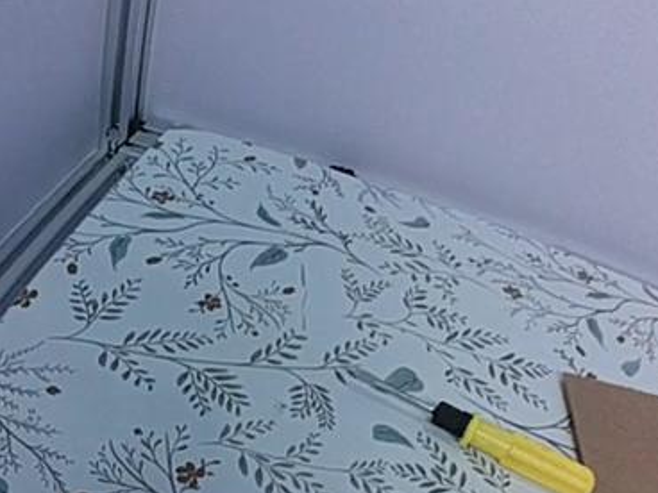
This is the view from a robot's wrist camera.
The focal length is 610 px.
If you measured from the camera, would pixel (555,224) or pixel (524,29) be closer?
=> Pixel (524,29).
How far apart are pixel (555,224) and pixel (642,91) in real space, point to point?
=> About 0.141 m.
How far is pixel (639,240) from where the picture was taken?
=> About 0.508 m.
